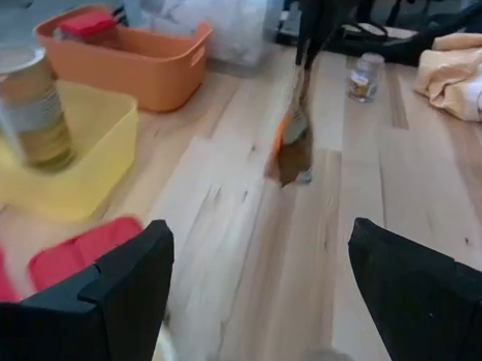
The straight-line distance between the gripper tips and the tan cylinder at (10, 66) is 28.5 cm.
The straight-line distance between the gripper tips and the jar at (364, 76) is 44.3 cm.
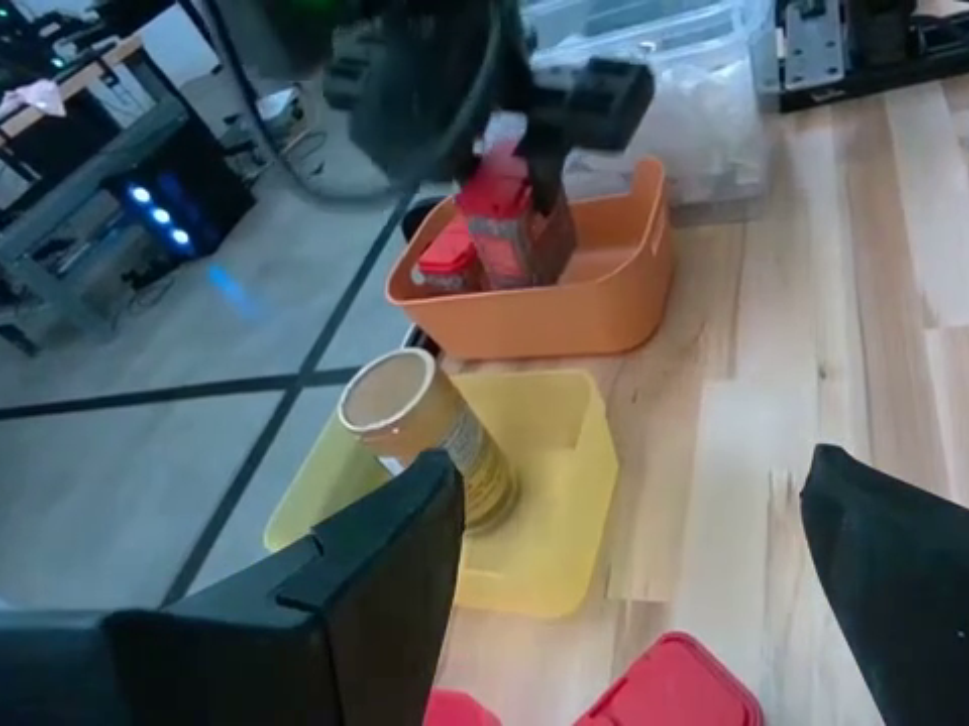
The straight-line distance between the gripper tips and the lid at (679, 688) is 15.5 cm.
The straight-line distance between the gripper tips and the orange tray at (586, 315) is 33.4 cm.
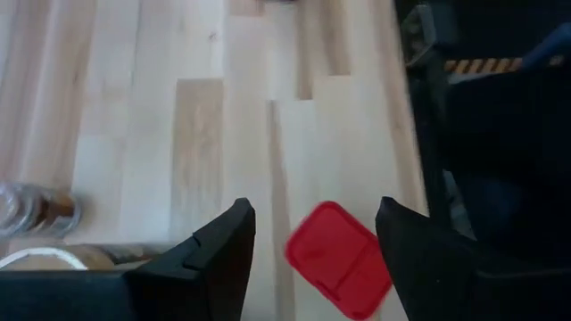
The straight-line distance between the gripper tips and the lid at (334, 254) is 7.8 cm.
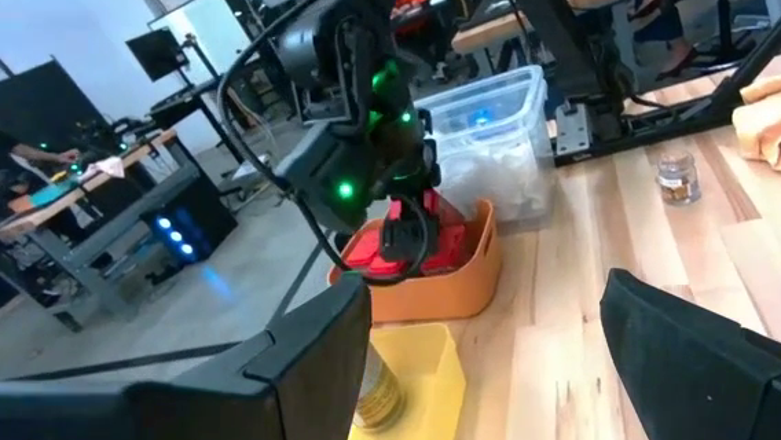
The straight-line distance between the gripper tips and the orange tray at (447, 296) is 40.6 cm.
